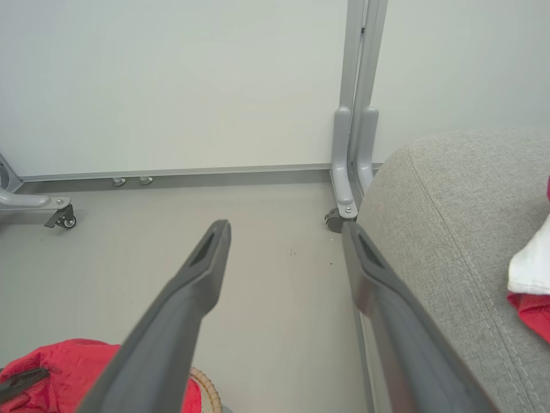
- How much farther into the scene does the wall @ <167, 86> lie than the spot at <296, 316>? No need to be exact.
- ~11 centimeters
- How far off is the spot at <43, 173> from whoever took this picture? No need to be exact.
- ~81 centimeters
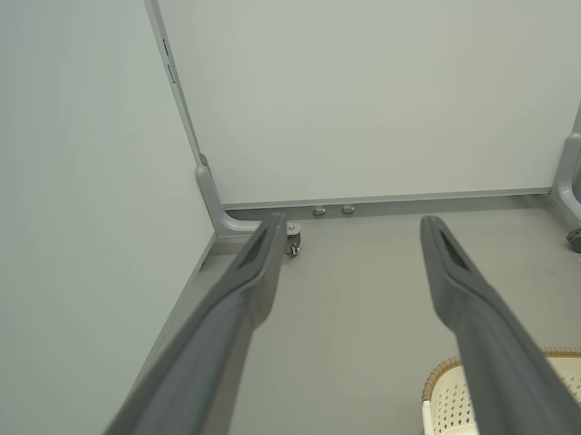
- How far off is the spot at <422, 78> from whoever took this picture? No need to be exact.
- ~72 centimeters
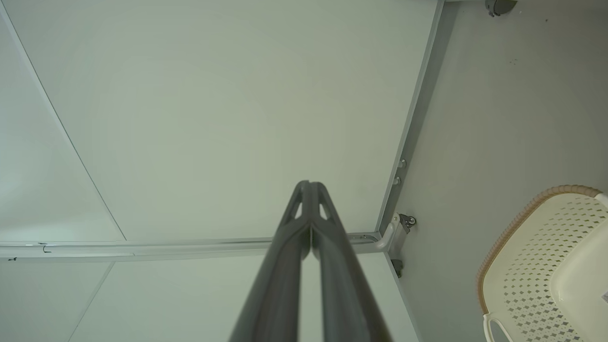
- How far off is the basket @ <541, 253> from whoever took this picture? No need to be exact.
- ~40 centimeters
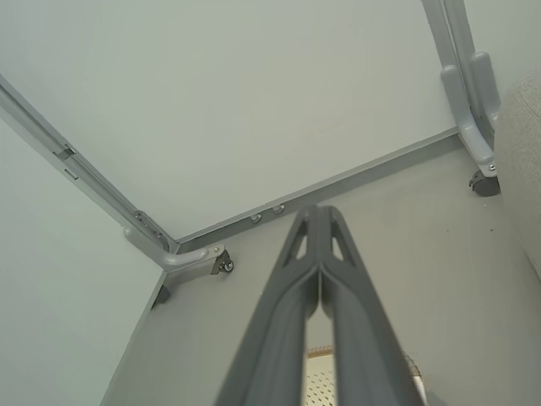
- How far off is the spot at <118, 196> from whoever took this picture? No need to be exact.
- ~107 centimeters
